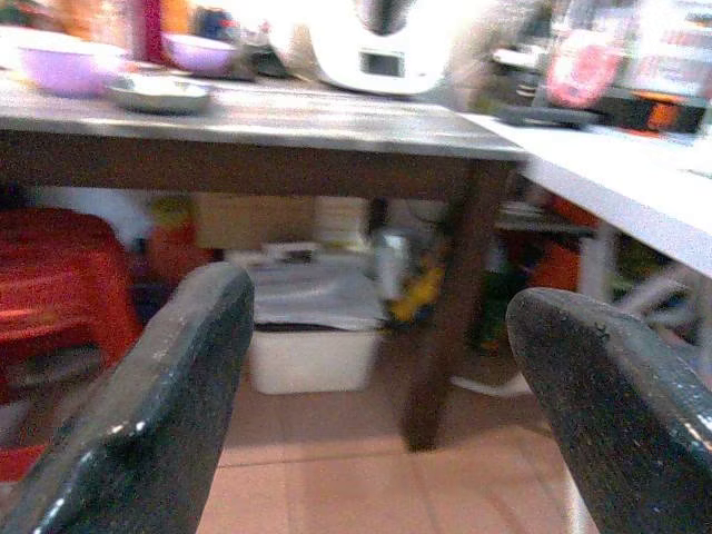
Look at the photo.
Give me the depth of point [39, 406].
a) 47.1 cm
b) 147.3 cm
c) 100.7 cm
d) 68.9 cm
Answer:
c
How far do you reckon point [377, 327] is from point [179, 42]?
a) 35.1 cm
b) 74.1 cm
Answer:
b
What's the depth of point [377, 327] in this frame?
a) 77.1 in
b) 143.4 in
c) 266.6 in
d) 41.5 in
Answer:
d
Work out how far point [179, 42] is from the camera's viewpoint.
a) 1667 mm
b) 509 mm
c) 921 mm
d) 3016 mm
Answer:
c
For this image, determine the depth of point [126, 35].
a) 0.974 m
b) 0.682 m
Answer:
a
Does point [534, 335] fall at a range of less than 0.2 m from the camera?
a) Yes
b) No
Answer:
a
